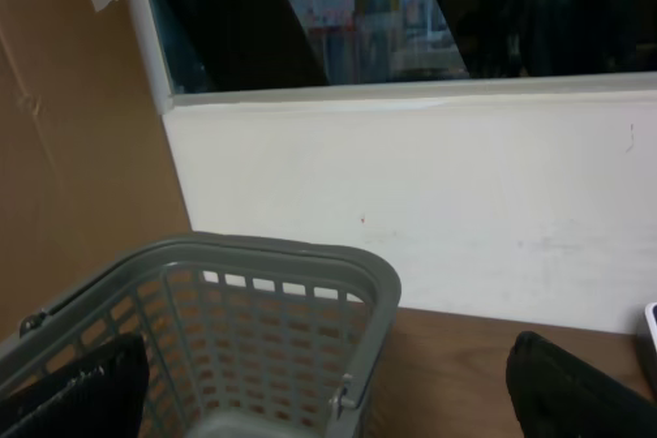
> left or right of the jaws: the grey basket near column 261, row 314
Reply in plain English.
From the hand's current position, the grey basket near column 261, row 314 is to the left.
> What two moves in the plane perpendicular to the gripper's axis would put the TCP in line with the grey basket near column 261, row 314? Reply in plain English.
The in-plane displacement from the gripper axis to the grey basket near column 261, row 314 amounts to 68 mm left and 228 mm down.
